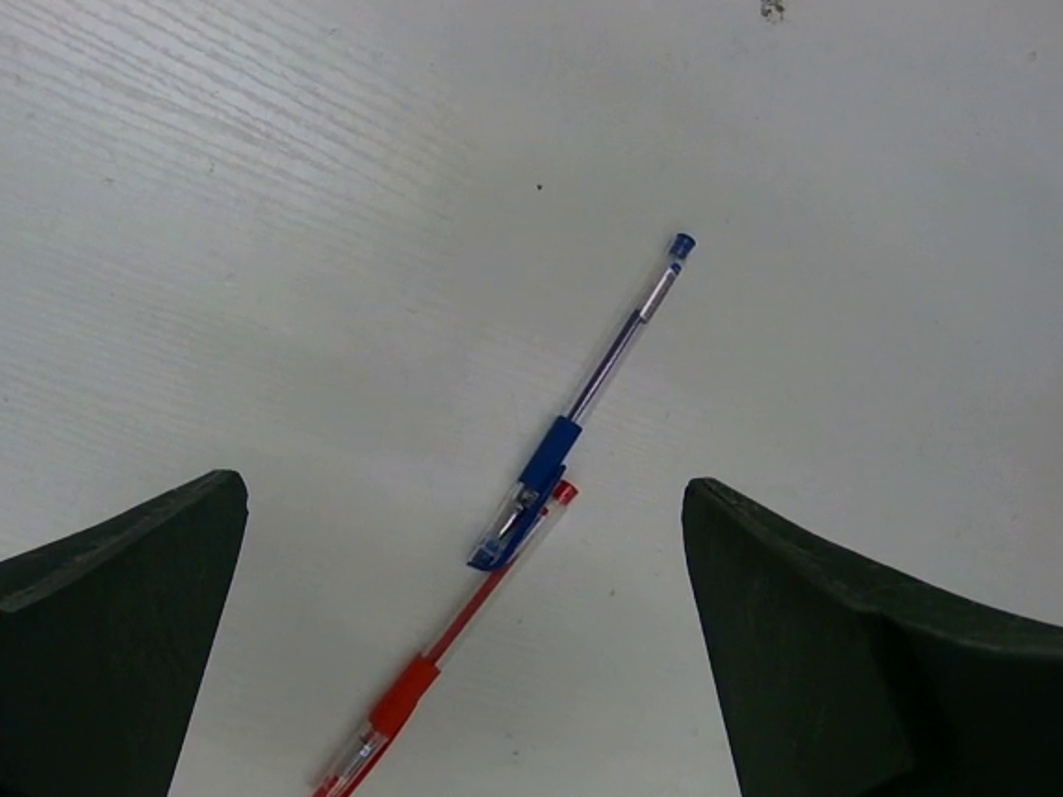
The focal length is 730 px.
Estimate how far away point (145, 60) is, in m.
0.220
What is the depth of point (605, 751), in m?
0.294
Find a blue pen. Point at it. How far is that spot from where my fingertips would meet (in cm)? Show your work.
Where the fingertips would meet: pixel (459, 488), depth ≈ 14.9 cm
Blue pen: pixel (520, 510), depth ≈ 26.8 cm
Forward = object depth - fingertip depth = 26.8 - 14.9 = 11.9 cm
Right of the fingertips ≈ 1.8 cm
Down from the fingertips ≈ 2.2 cm
Distance = √(forward² + right² + down²) = √(11.9² + 1.8² + 2.2²) = 12.2 cm
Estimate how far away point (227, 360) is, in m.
0.237
